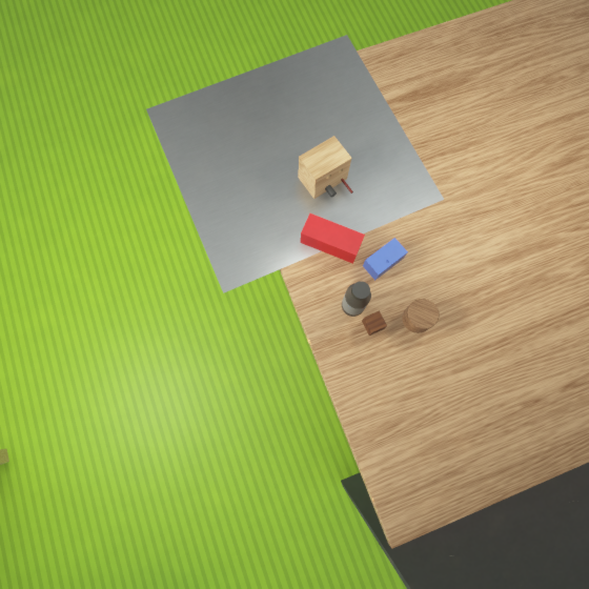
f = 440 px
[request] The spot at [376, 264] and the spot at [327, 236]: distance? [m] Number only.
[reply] 0.104
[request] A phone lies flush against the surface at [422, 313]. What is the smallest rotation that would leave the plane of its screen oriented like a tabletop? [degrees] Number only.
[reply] 0
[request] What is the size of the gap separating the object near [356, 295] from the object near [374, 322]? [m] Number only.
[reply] 0.012
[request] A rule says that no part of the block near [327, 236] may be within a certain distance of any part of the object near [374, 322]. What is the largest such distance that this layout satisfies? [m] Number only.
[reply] 0.108
